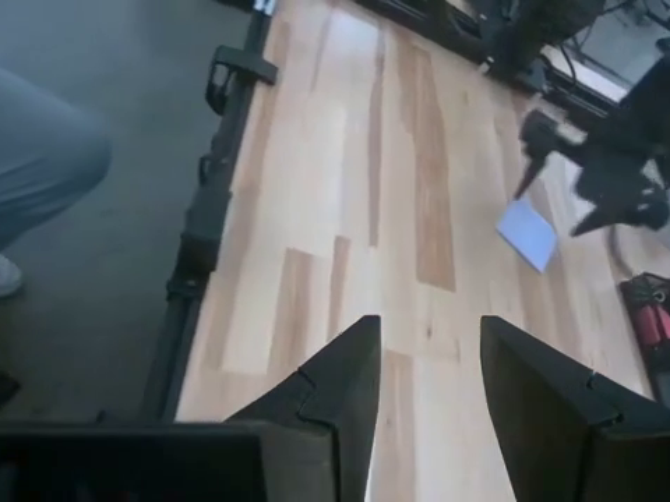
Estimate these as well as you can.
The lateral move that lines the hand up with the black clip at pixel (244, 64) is 15.4 cm left.
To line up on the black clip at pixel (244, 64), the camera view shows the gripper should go up.
